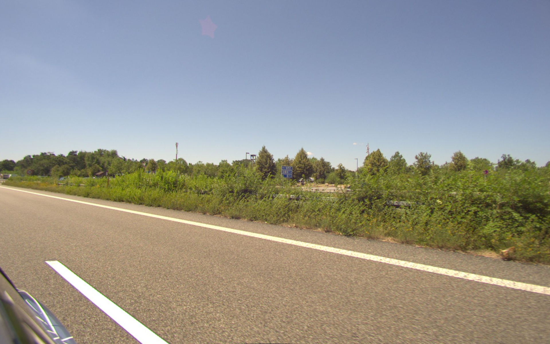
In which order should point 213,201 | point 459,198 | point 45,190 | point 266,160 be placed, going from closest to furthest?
point 459,198
point 213,201
point 45,190
point 266,160

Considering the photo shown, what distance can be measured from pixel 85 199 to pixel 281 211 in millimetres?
15453

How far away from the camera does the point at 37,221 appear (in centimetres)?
946

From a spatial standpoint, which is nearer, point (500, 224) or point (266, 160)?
point (500, 224)

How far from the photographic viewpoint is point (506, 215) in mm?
5614

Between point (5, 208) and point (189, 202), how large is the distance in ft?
29.5

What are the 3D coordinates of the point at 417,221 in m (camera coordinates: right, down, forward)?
(3.41, 1.14, 6.64)

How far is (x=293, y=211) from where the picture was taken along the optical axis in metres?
9.13

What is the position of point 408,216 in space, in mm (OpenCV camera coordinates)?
(3360, 1080, 6990)

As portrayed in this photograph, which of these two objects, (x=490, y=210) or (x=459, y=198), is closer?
(x=490, y=210)

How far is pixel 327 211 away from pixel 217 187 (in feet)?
19.6

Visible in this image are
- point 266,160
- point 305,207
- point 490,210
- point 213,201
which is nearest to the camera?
point 490,210

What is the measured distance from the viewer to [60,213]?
11.3m

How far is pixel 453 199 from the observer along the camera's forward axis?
21.7 ft

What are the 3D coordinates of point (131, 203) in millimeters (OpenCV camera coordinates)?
(-7260, 1651, 14905)

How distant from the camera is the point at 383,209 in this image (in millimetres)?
7457

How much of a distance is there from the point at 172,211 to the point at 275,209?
5.01 metres

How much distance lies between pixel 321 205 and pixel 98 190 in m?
16.2

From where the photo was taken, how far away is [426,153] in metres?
44.1

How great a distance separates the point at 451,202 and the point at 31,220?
1261cm

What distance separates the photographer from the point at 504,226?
557 cm

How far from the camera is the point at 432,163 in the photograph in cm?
4299

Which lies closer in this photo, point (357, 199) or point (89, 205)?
point (357, 199)
